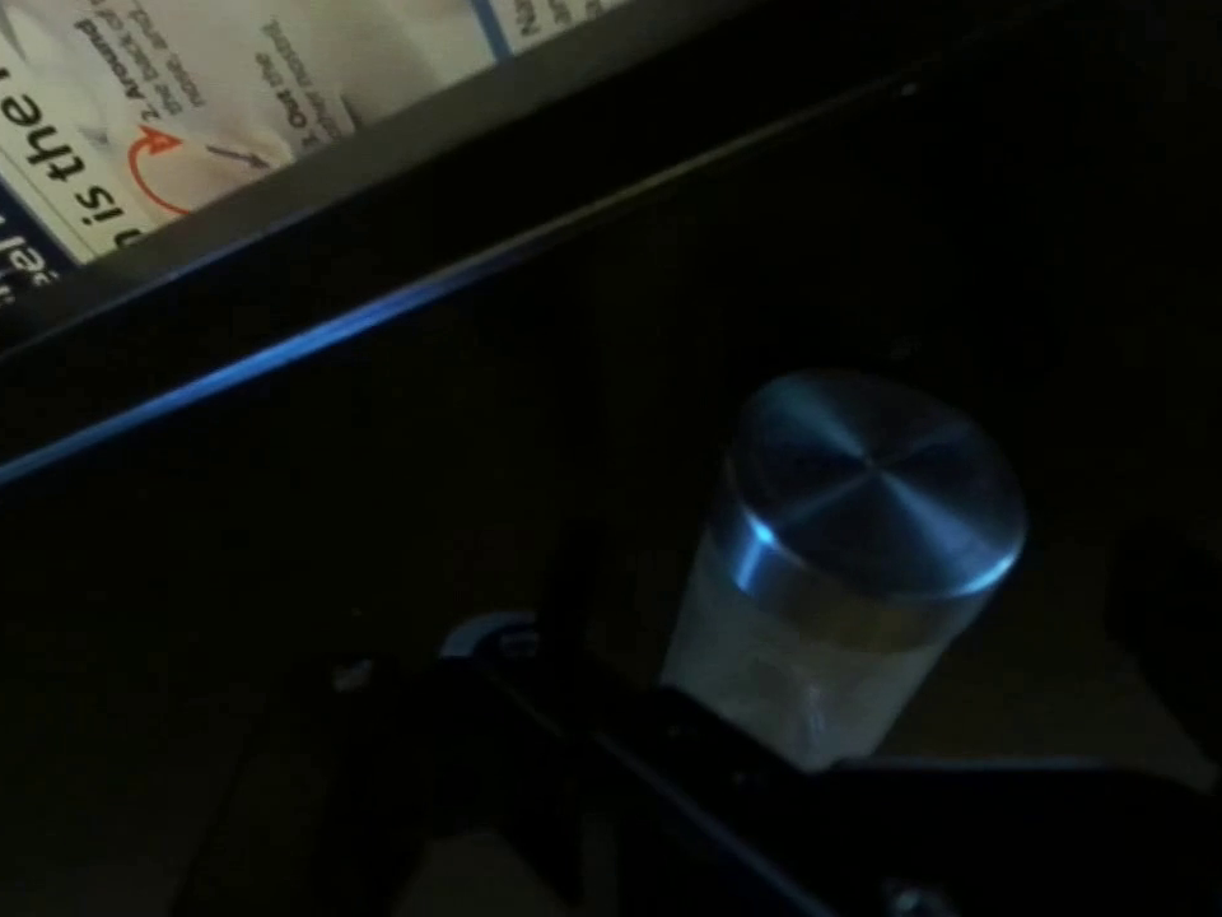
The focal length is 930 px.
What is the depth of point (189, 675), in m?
0.19
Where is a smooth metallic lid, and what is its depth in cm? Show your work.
Location: (872, 513)
Endpoints: (726, 476), (1024, 519)
Apparent span = sqrt((1024 - 726)^2 + (519 - 476)^2) = 301 px
Real span ≈ 4.4 cm
Distance = focal length * real span / apparent span = 930 * 4.4 / 301 = 13.6 cm
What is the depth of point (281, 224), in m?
0.12
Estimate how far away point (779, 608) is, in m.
0.13
